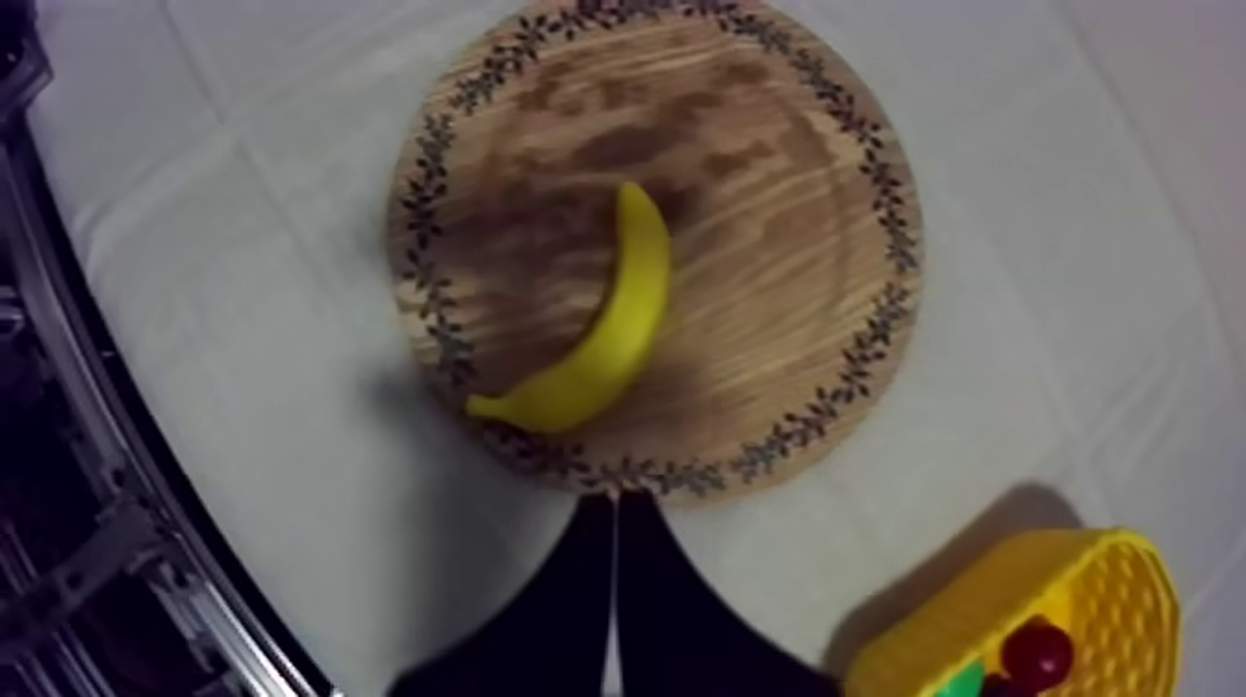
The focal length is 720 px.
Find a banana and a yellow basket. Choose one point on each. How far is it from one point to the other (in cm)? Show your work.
Banana: at (573, 390), depth ≈ 35.0 cm
Yellow basket: at (1031, 568), depth ≈ 34.2 cm
Gap across the image ≈ 26.7 cm
Depth gap = 35.0 - 34.2 = 0.8 cm
Total distance = √(gap across the image² + depth gap²) = √(26.7² + 0.8²) = 26.7 cm
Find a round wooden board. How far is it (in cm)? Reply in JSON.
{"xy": [698, 102], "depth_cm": 40.1}
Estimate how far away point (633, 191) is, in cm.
37.2
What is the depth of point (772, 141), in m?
0.405
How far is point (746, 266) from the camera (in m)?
0.399
